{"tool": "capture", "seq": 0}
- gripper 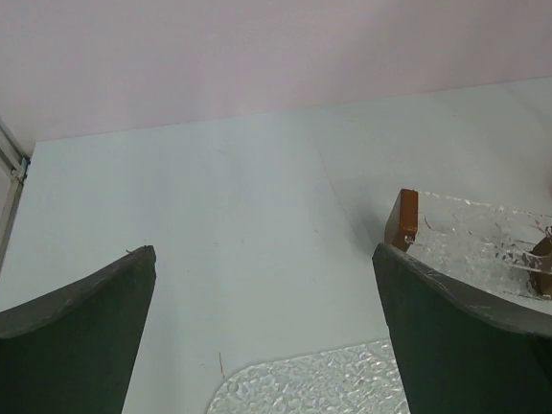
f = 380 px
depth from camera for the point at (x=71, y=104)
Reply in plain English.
As far as I can tell, the point at (x=71, y=104) is 53.1 centimeters from the camera.
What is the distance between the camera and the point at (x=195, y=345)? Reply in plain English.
From the viewpoint of this photo, the point at (x=195, y=345) is 38.1 centimeters away.
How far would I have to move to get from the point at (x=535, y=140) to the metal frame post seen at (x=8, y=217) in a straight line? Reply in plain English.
The distance from the point at (x=535, y=140) to the metal frame post seen at (x=8, y=217) is 79.8 centimeters.
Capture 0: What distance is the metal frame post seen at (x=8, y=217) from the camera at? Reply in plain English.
The metal frame post seen at (x=8, y=217) is at a depth of 51.9 centimeters.
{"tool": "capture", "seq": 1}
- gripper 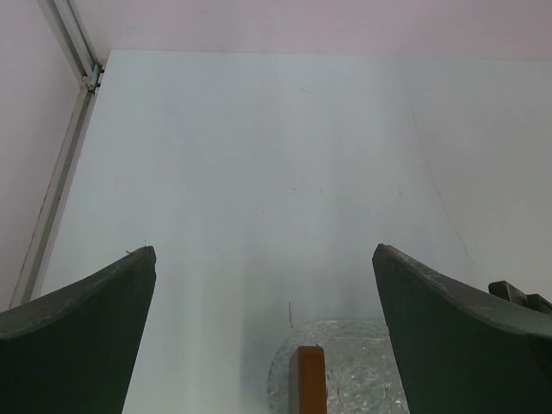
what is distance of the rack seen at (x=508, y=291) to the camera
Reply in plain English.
The rack seen at (x=508, y=291) has a depth from the camera of 23.0 centimeters.
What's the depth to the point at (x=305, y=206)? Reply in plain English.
Seen from the camera, the point at (x=305, y=206) lies at a depth of 42.2 centimeters.
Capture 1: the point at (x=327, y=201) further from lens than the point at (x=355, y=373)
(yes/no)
Yes
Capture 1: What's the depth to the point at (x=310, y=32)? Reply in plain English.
As far as I can tell, the point at (x=310, y=32) is 52.2 centimeters from the camera.
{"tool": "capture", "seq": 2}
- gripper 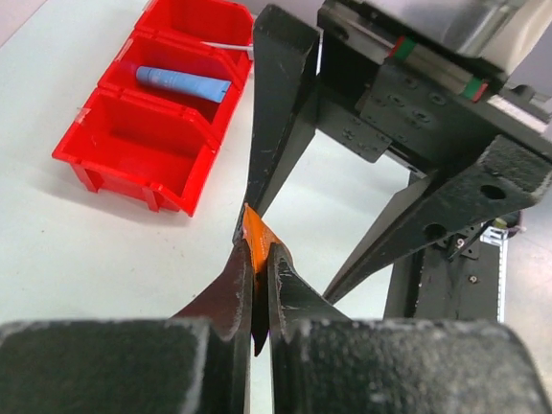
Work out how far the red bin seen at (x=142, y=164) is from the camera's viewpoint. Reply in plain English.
The camera sees the red bin seen at (x=142, y=164) at a depth of 54.7 centimeters.
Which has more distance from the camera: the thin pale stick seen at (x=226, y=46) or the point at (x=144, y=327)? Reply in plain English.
Between the point at (x=144, y=327) and the thin pale stick seen at (x=226, y=46), the object deeper in the scene is the thin pale stick seen at (x=226, y=46).
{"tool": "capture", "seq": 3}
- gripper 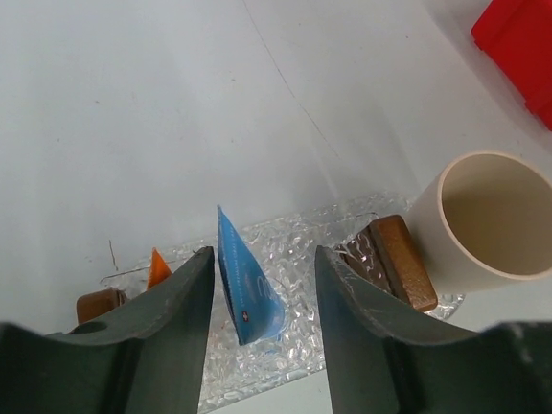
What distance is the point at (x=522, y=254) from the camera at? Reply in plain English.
The point at (x=522, y=254) lies at roughly 22.7 centimeters from the camera.
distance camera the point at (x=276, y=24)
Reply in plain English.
Seen from the camera, the point at (x=276, y=24) lies at a depth of 39.8 centimeters.
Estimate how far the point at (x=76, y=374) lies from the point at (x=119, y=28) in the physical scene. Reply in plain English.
The point at (x=119, y=28) and the point at (x=76, y=374) sit about 40.3 centimeters from each other.
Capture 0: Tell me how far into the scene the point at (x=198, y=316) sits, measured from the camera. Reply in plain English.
From where the picture was taken, the point at (x=198, y=316) is about 40.1 centimeters away.
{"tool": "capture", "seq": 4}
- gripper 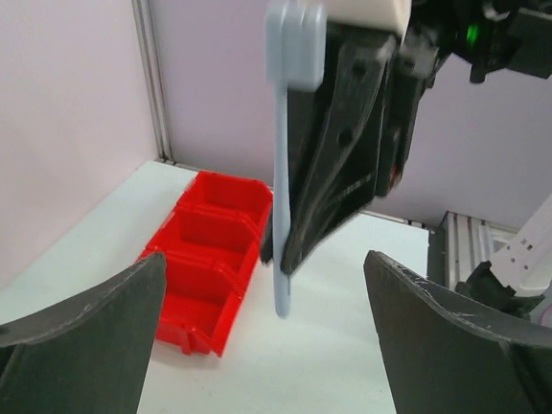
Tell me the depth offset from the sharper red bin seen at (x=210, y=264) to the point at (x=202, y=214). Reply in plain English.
The point at (x=202, y=214) is farther from the camera than the sharper red bin seen at (x=210, y=264) by 9.7 centimeters.
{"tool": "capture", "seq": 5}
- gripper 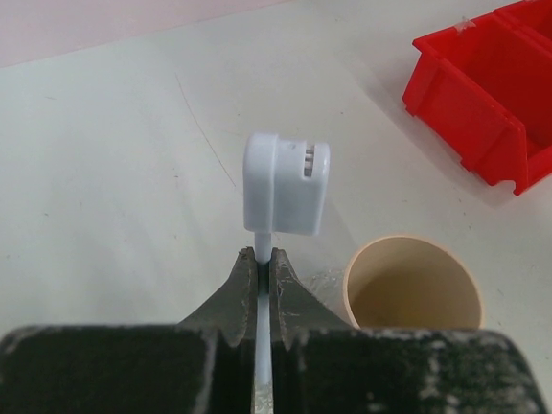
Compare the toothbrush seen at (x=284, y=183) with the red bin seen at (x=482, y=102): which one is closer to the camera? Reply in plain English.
Measured from the camera, the closer of the toothbrush seen at (x=284, y=183) and the red bin seen at (x=482, y=102) is the toothbrush.
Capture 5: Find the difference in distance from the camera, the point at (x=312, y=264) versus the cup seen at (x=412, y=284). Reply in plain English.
From the viewpoint, the point at (x=312, y=264) is farther than the cup seen at (x=412, y=284) by approximately 7.7 centimeters.
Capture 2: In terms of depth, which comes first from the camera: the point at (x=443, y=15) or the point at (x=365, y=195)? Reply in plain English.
Between the point at (x=443, y=15) and the point at (x=365, y=195), the lens is nearest to the point at (x=443, y=15).
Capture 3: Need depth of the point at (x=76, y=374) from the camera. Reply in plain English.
The distance from the camera to the point at (x=76, y=374) comes out to 4.6 centimeters.
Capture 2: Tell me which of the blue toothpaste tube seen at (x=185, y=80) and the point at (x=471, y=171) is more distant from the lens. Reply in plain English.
Of the blue toothpaste tube seen at (x=185, y=80) and the point at (x=471, y=171), the camera is farther from the blue toothpaste tube seen at (x=185, y=80).
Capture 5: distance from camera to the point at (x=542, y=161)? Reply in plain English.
The point at (x=542, y=161) lies at roughly 35.8 centimeters from the camera.
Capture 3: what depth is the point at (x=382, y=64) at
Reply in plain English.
The distance from the camera to the point at (x=382, y=64) comes out to 39.2 centimeters.
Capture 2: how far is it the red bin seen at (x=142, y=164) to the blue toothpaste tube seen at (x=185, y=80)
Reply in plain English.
The vector from the red bin seen at (x=142, y=164) to the blue toothpaste tube seen at (x=185, y=80) has a length of 14.6 centimeters.
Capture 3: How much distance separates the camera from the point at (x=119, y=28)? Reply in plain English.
The point at (x=119, y=28) lies at roughly 37.0 centimeters from the camera.
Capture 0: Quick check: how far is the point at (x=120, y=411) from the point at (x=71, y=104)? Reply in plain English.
The real-world distance between the point at (x=120, y=411) and the point at (x=71, y=104) is approximately 52.6 centimeters.
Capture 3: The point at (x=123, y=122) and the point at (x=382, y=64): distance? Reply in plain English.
The point at (x=382, y=64) lies at a distance from the point at (x=123, y=122) of about 26.5 centimeters.
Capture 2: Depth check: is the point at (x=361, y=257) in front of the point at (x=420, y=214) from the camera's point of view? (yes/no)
No
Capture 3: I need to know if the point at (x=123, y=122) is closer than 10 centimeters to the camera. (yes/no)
No
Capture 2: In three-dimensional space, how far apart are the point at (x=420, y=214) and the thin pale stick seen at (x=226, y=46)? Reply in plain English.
The distance separating the point at (x=420, y=214) and the thin pale stick seen at (x=226, y=46) is roughly 55.9 centimeters.
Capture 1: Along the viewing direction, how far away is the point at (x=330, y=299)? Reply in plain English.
The point at (x=330, y=299) is at a depth of 36.8 centimeters.
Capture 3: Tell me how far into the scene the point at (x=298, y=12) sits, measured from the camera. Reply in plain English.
Measured from the camera, the point at (x=298, y=12) is 40.9 centimeters away.
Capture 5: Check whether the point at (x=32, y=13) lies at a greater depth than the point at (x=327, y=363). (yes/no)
Yes
